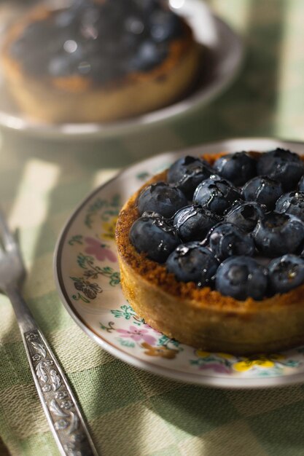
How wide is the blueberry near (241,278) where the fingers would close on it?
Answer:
roughly 1.7 cm
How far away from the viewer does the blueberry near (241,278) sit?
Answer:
roughly 30.1 cm
